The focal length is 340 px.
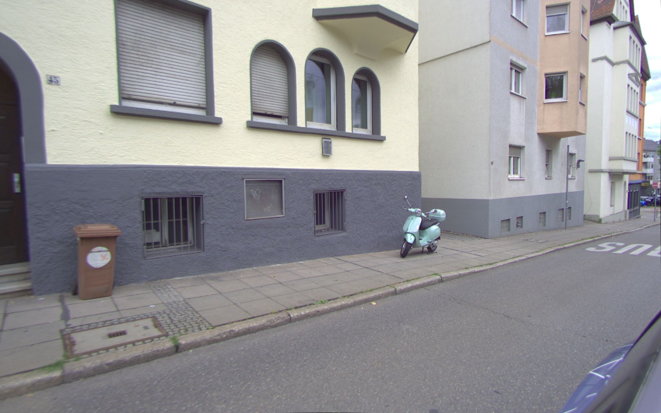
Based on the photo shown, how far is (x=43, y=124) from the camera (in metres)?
4.46

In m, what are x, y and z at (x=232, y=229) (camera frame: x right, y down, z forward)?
(-1.68, 0.47, 6.10)

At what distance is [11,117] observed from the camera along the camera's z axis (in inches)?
182

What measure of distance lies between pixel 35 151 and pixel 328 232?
16.9ft

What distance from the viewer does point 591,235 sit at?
14574mm

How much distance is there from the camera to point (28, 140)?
172 inches

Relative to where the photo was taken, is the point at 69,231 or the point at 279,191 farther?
the point at 279,191

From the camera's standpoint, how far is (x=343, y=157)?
7932 mm

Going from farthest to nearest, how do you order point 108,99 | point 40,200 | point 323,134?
point 323,134, point 108,99, point 40,200

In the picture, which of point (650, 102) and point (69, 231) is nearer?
point (69, 231)

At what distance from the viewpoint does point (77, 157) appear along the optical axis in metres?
4.72

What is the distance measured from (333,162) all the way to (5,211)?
18.2 feet

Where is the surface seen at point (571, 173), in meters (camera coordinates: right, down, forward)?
(13.71, -1.55, 19.07)

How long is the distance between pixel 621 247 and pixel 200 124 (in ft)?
43.5

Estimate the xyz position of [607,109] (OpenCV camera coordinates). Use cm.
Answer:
(1951, -616, 2367)

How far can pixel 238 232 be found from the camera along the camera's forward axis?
6.16 meters

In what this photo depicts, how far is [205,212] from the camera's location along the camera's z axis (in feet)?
19.0

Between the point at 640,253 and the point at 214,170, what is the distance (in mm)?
11952

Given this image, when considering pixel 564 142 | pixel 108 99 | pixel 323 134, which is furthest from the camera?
pixel 564 142

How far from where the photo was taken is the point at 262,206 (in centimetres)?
657

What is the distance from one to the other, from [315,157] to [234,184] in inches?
79.8

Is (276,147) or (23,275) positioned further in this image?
(276,147)

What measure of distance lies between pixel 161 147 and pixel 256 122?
5.66ft
